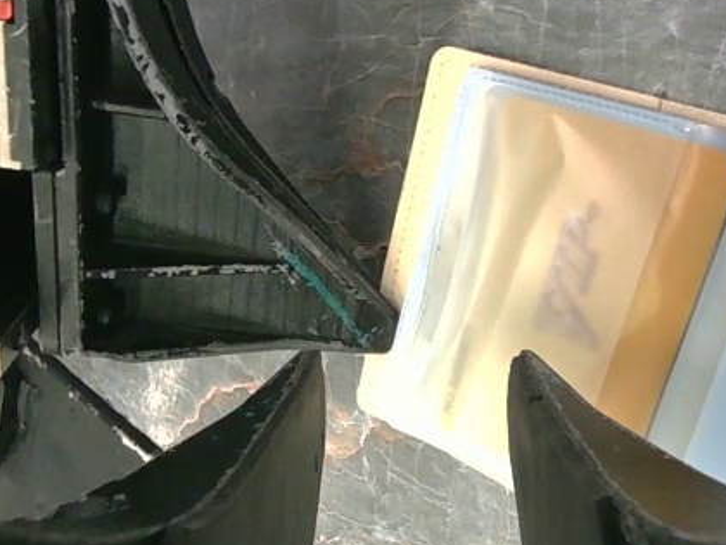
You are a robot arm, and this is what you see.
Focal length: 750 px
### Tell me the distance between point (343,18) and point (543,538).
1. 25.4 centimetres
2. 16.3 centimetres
2

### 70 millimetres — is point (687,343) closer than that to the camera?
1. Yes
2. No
2

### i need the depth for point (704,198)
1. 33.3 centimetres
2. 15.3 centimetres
2

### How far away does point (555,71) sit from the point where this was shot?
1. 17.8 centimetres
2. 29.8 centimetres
1

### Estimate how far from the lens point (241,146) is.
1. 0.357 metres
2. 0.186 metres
2

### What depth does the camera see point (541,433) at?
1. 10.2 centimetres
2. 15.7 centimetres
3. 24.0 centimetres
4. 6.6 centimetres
1

